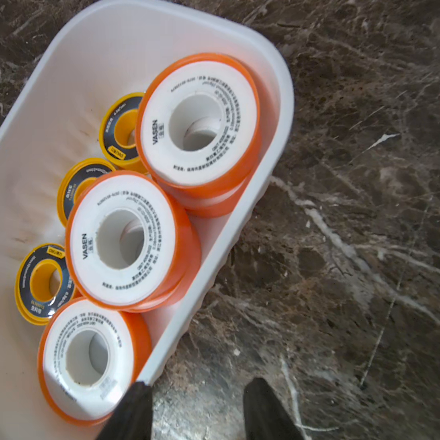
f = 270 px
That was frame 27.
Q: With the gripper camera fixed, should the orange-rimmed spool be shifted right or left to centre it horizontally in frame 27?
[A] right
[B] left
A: [A] right
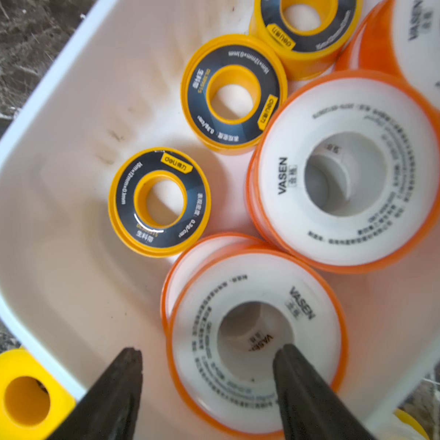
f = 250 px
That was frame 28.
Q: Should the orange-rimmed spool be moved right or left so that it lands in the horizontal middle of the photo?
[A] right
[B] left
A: [B] left
